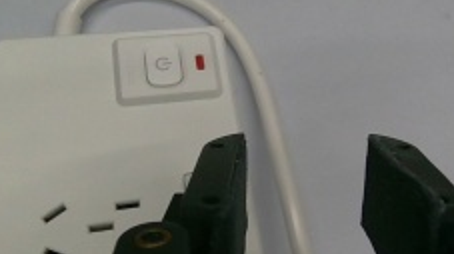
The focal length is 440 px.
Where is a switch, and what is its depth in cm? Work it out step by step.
Pixel: (163, 59)
Edges: (147, 66), (181, 62)
Apparent size = sqrt((181 - 147)^2 + (66 - 62)^2) = 34 px
Real size: about 1.3 cm
Depth = focal length * real size / apparent size = 440 * 1.3 / 34 = 16.8 cm
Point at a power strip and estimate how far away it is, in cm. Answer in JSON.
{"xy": [113, 103], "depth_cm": 15.8}
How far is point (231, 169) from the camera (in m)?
0.092
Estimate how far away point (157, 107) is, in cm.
16.0
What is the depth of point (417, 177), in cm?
8.5
